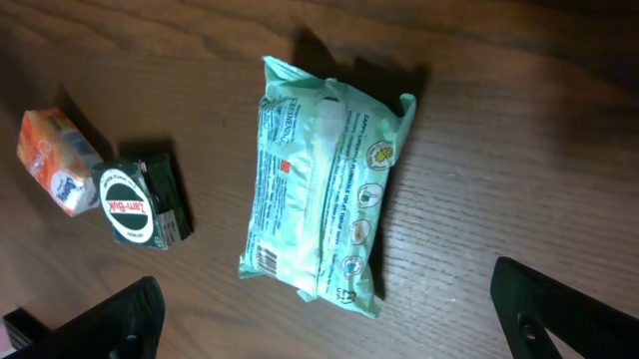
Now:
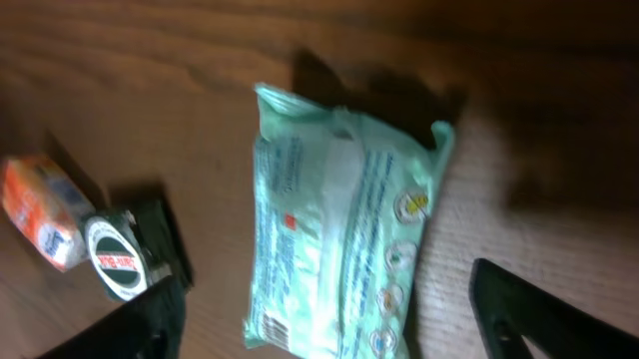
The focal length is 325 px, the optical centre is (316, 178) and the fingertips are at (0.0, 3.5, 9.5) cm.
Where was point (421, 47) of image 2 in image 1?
[397, 33]
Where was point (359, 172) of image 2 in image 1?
[342, 127]
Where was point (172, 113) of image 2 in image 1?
[184, 76]
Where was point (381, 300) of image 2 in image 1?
[353, 231]
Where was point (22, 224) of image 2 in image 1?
[36, 171]
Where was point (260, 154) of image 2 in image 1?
[263, 110]
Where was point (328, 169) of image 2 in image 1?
[318, 124]
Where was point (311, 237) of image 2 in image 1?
[301, 178]
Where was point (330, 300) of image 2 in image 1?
[313, 231]
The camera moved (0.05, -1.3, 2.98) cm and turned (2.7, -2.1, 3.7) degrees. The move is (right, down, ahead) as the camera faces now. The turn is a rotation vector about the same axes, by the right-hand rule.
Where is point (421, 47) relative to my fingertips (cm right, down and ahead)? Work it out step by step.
In image 1: (397, 33)
Lens distortion: small
Corrected for the turn = (397, 33) rotated by (-2.7, 2.1, -3.7) degrees = (399, 45)
Disparity in x = 399 - 421 = -22 px
Pixels from centre = 399 - 316 = 83 px
Depth = (focal length * move right - pixels from centre * move ahead) / disparity = (325 * 0.05 - 83 * 2.98) / (-22) = (16.25 - 247.34) / (-22) = -231.09 / (-22) = 10.5 cm
Right of the camera = (x - centre x) * depth / focal length = (421 - 316) * 10.5 / 325 = 3.4 cm
Down from the camera = (y - centre y) * depth / focal length = (47 - 178) * 10.5 / 325 = -4.2 cm
From the fingertips = (right, down, depth) - fingertips = (3.4, -4.2, 10.5) - (0.0, 3.5, 9.5) = (3.4, -7.7, 1.0) cm
Between the fingers? no
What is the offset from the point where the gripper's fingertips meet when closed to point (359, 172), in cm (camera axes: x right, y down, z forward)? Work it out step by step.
In image 1: (342, 127)
Lens distortion: small
Corrected for the turn = (342, 127) rotated by (-2.7, 2.1, -3.7) degrees = (351, 140)
Disparity in y = 140 - 172 = -32 px
Pixels from centre = 140 - 178 = -38 px
Depth = (focal length * move down - pixels from centre * move ahead) / disparity = (325 * (-1.3) - (-38) * 2.98) / (-32) = (-422.5 - (-113.24)) / (-32) = -309.26 / (-32) = 9.7 cm
Right of the camera = (x - centre x) * depth / focal length = (359 - 316) * 9.7 / 325 = 1.3 cm
Down from the camera = (y - centre y) * depth / focal length = (172 - 178) * 9.7 / 325 = -0.2 cm
From the fingertips = (right, down, depth) - fingertips = (1.3, -0.2, 9.7) - (0.0, 3.5, 9.5) = (1.3, -3.7, 0.2) cm
Between the fingers? no
